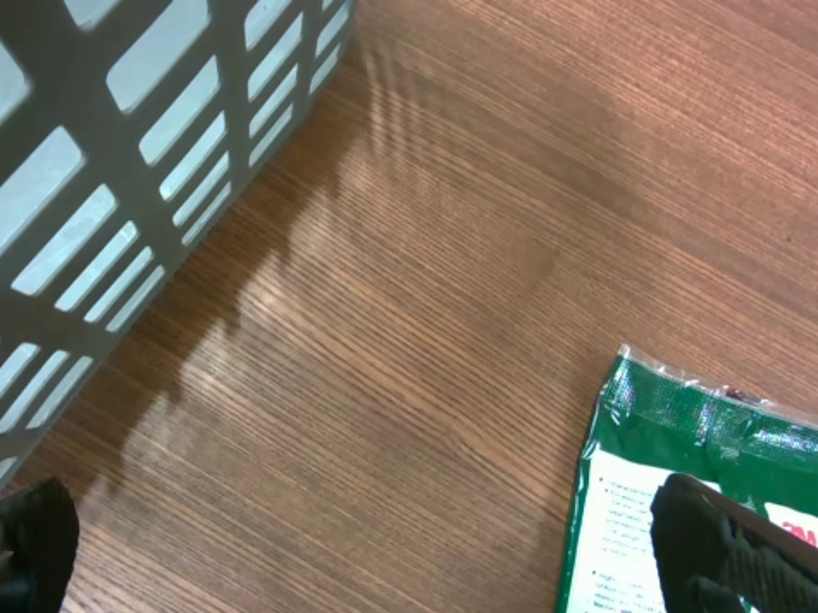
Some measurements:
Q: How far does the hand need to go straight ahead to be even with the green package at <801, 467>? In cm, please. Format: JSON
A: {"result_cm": 11.4}
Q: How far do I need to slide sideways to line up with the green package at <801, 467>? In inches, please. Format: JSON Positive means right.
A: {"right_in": 7.3}
